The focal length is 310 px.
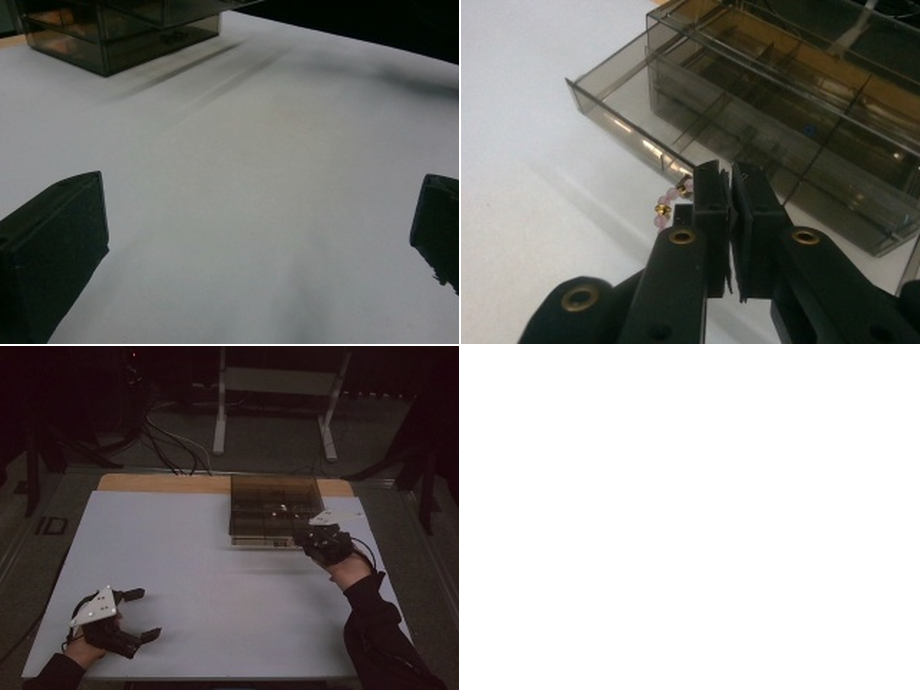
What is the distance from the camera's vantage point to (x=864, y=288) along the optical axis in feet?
0.18

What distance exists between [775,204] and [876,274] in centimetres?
20.8

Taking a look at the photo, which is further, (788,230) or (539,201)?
(539,201)

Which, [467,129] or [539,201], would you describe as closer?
[539,201]

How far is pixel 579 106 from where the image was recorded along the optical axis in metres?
0.21

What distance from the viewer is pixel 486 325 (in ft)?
0.67

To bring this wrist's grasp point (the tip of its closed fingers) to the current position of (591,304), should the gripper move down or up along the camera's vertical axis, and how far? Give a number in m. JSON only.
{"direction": "down", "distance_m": 0.018}

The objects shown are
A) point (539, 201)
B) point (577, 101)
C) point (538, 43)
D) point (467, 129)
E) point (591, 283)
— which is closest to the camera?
point (591, 283)

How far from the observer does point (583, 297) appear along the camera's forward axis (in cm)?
6.0

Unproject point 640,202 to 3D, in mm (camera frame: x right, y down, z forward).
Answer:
(-40, 25, 257)

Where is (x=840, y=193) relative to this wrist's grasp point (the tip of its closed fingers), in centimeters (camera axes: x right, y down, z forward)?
(9.3, 0.8, 10.0)

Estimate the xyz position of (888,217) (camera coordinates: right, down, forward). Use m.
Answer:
(0.128, 0.029, 0.197)

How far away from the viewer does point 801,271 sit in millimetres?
61

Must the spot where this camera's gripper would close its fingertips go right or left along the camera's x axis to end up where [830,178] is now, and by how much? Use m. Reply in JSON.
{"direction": "right", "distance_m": 0.084}

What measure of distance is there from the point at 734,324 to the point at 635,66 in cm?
19.7

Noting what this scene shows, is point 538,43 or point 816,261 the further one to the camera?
point 538,43

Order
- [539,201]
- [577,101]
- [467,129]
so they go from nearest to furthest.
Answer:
[577,101], [539,201], [467,129]

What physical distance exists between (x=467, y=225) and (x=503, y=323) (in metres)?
0.08

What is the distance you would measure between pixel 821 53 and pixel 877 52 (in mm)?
48

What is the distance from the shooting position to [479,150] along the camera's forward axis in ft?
0.90

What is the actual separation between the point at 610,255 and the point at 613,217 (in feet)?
0.10

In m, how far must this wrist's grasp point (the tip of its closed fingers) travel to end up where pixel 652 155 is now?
0.09

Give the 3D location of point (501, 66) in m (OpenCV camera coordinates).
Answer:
(-0.203, -0.114, 0.336)

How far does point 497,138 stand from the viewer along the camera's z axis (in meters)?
0.28

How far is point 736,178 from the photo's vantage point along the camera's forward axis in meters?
0.10

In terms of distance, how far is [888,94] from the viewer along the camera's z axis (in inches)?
10.94
